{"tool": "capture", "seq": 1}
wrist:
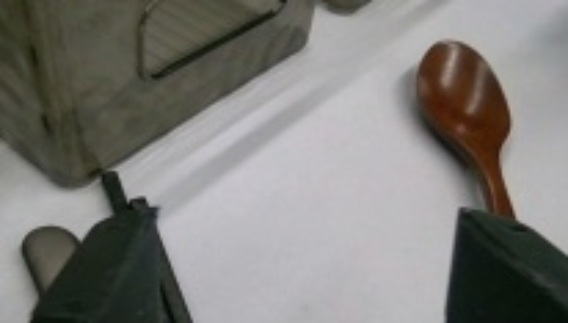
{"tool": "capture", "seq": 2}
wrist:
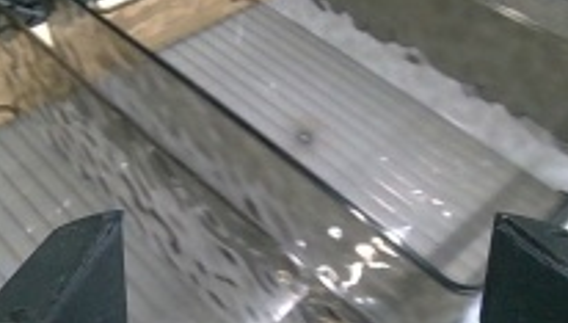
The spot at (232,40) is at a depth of 15.4 in.
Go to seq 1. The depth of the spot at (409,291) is 8.0 in.
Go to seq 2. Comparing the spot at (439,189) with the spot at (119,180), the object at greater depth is the spot at (439,189).
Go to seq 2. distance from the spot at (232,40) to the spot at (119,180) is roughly 6.4 in
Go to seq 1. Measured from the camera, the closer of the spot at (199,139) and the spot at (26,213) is the spot at (26,213).
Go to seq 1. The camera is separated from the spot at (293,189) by 9.1 in.
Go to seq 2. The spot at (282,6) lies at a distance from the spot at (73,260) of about 14.0 in.
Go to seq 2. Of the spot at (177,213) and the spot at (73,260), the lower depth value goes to the spot at (73,260).
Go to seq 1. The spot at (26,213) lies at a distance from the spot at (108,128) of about 1.6 in.
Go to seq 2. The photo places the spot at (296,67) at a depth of 14.8 in.
